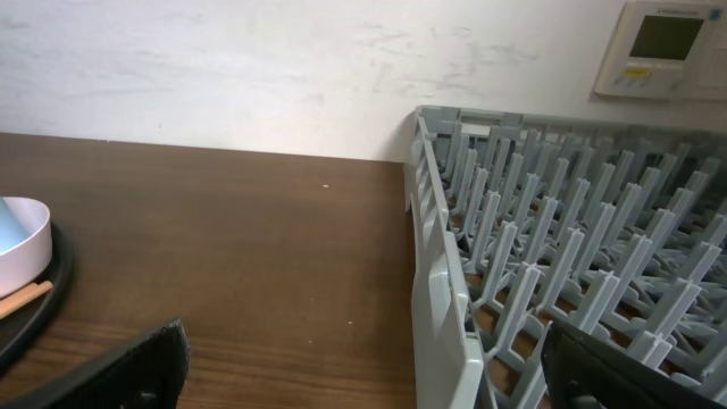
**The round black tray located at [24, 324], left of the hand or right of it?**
left

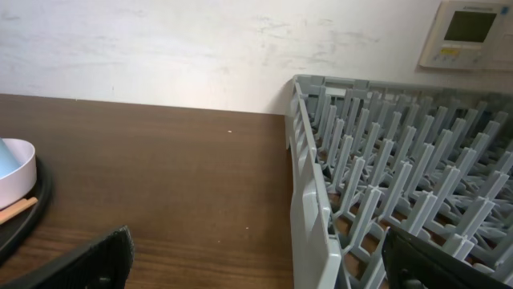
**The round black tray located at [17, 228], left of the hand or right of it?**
left

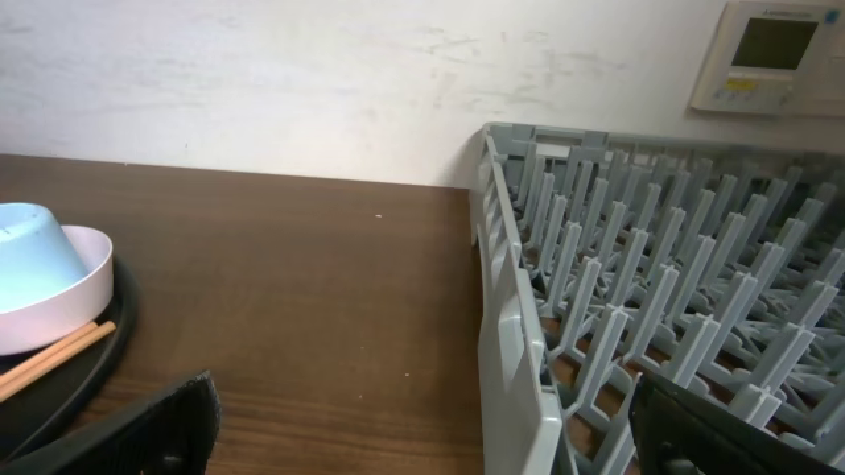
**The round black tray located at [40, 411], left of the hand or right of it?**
left

